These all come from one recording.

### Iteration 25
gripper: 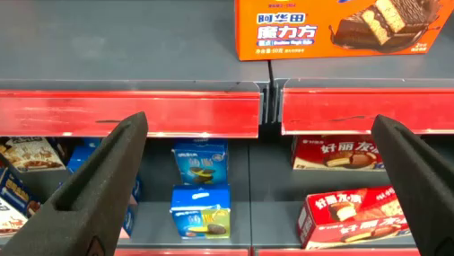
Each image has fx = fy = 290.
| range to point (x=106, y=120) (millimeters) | 257 |
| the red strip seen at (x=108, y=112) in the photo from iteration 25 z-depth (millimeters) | 253 |
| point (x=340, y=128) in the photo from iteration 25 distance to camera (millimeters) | 249 |

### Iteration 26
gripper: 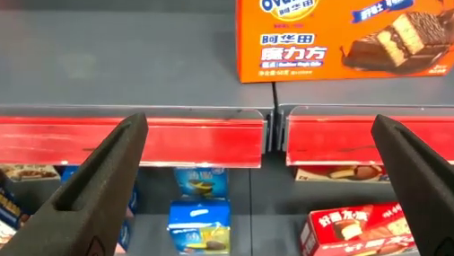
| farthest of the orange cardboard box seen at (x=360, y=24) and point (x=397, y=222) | point (x=397, y=222) |
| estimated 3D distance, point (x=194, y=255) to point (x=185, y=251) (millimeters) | 24 |
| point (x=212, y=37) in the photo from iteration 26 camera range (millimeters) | 282 |
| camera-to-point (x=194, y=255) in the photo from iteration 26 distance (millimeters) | 537 |
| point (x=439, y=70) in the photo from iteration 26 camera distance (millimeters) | 234 |
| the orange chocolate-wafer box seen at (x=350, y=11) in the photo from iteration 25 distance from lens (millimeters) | 229 |
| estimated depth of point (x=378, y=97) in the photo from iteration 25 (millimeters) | 238 |
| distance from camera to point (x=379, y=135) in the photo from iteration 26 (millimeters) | 114 |
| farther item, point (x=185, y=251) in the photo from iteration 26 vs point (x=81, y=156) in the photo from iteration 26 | point (x=185, y=251) in the photo from iteration 26 |
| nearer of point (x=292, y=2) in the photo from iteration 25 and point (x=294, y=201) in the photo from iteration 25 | point (x=292, y=2) in the photo from iteration 25 |
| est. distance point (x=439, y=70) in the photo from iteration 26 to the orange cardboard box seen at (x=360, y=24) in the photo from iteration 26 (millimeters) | 92 |
